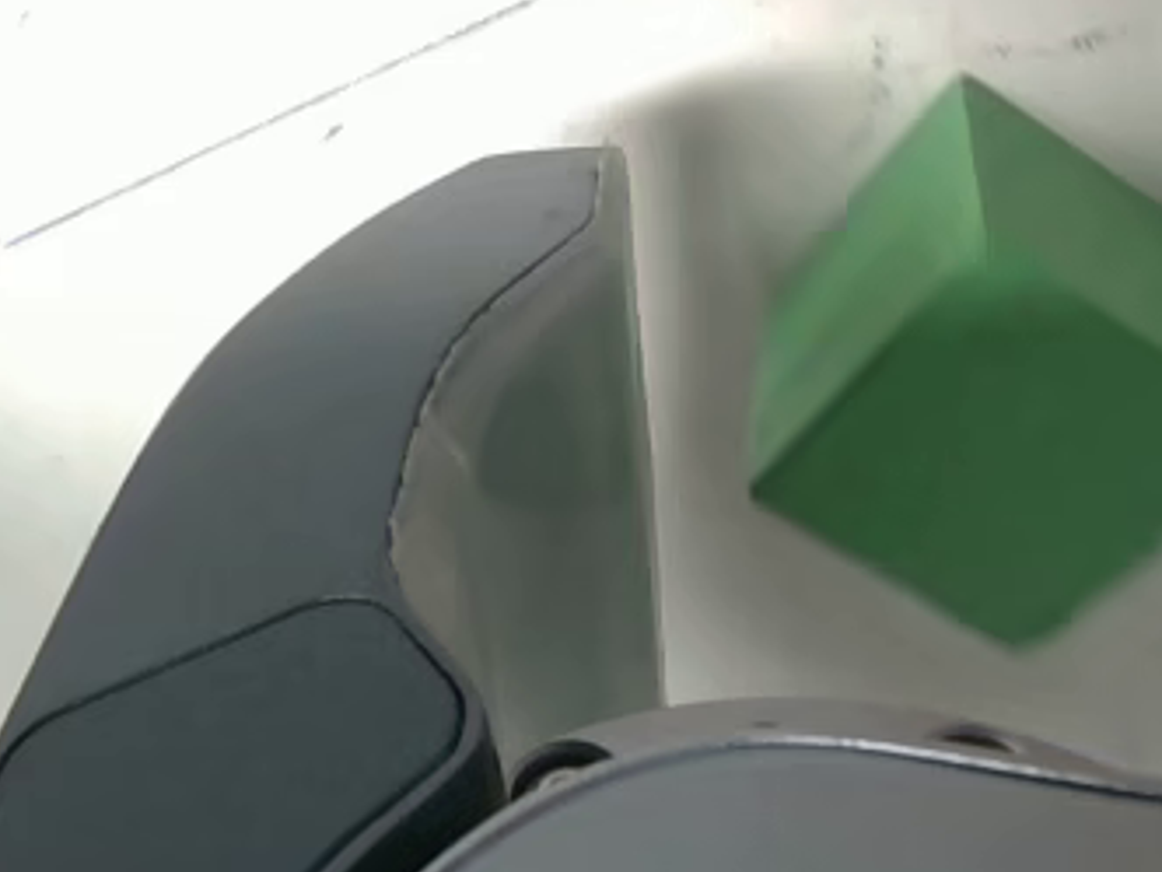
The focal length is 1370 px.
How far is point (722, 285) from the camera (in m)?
0.180
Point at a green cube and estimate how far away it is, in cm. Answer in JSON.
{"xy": [1027, 397], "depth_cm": 13.5}
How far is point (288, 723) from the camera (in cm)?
6.9
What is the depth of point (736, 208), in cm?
17.4
